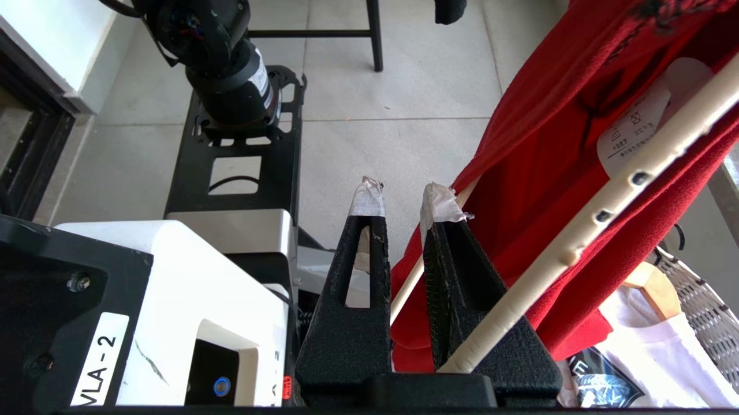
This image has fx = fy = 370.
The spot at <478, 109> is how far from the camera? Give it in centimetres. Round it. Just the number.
113
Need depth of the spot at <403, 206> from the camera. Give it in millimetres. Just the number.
978
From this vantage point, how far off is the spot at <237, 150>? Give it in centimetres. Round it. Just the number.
47
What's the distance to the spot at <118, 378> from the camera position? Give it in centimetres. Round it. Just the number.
14
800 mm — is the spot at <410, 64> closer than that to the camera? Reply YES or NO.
NO
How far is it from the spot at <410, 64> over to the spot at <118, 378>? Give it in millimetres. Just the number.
1234
